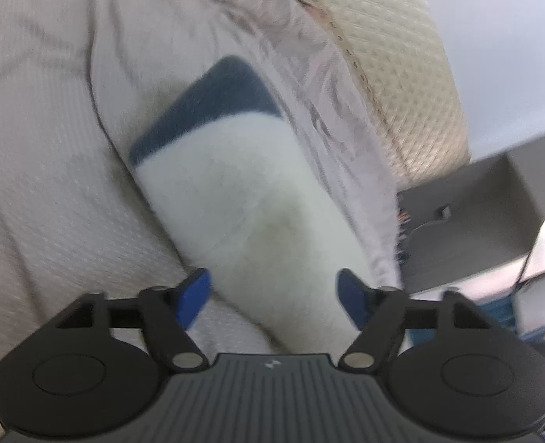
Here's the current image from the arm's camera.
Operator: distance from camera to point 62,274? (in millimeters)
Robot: Approx. 138 mm
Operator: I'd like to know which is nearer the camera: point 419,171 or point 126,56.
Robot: Point 126,56
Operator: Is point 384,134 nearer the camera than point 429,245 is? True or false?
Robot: True
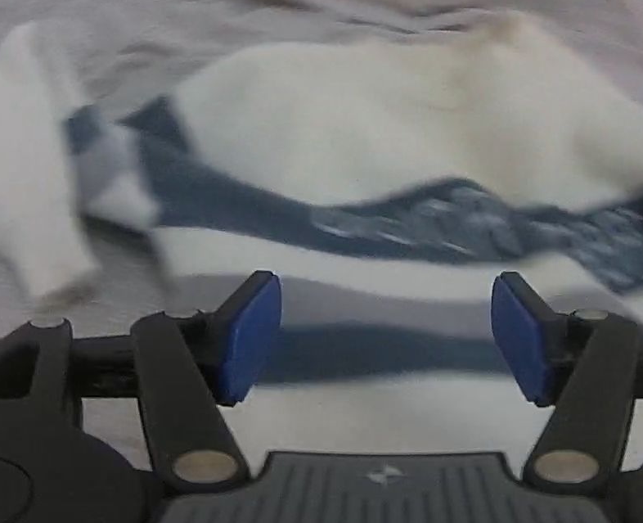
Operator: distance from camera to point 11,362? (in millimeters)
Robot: Approx. 89 mm
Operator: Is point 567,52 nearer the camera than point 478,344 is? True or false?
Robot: False
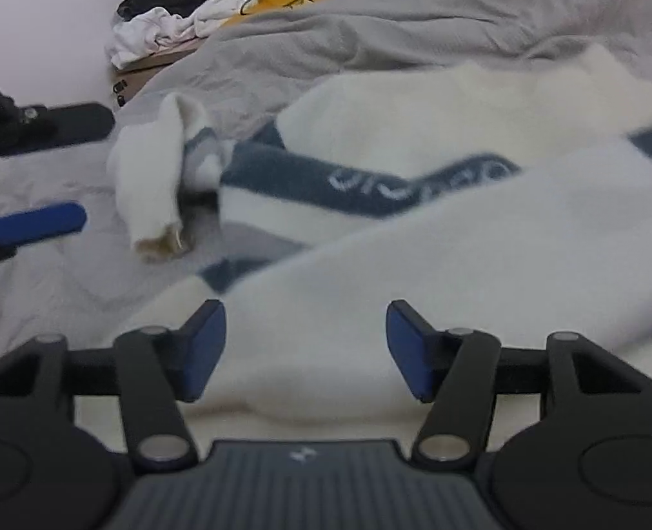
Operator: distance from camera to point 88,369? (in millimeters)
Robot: Approx. 83 mm
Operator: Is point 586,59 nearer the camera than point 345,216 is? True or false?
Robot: False
